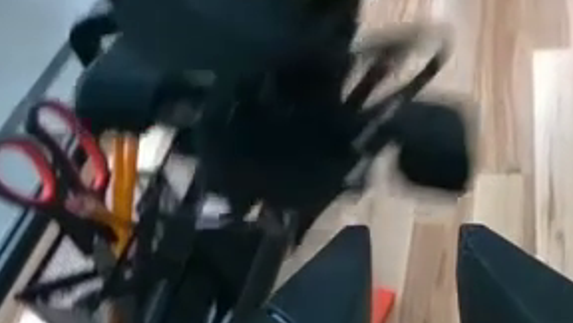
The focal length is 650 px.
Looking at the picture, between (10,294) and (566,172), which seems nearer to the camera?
(566,172)

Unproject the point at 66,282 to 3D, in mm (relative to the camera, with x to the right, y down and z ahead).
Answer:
(-130, 72, 408)

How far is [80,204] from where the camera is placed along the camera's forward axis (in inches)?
16.39

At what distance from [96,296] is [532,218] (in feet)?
0.927

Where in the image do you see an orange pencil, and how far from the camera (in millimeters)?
(124, 174), 433 millimeters

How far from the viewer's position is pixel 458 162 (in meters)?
0.278

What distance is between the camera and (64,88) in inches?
97.28

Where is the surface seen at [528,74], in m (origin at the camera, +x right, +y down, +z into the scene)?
(0.208, -0.074, 0.533)

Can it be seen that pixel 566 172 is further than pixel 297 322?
Yes

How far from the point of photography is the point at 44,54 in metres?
2.688

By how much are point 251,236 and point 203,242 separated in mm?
37

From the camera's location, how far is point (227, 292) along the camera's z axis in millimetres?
447

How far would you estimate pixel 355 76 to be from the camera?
22.5 centimetres

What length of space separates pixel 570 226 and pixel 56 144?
333 mm

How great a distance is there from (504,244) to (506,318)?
0.061ft

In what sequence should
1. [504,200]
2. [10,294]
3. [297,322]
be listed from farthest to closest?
[10,294] > [504,200] > [297,322]

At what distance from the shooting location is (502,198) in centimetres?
44.5

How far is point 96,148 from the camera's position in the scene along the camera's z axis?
42.9 cm
